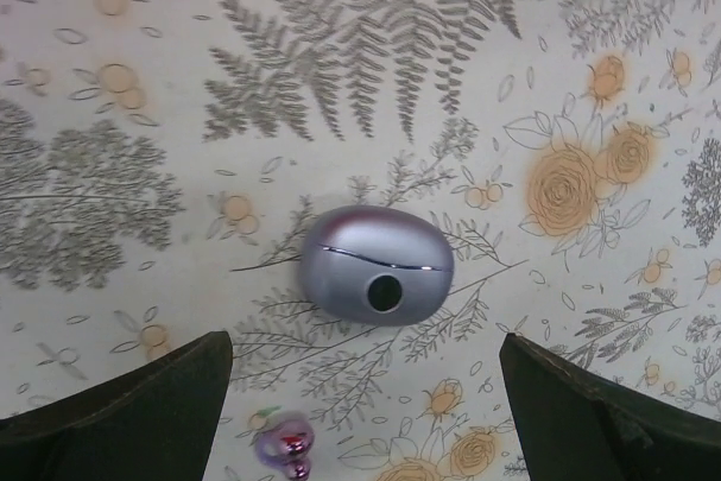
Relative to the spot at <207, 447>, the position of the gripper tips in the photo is higher.
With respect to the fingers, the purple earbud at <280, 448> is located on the left.
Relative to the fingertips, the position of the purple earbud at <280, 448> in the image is lower.
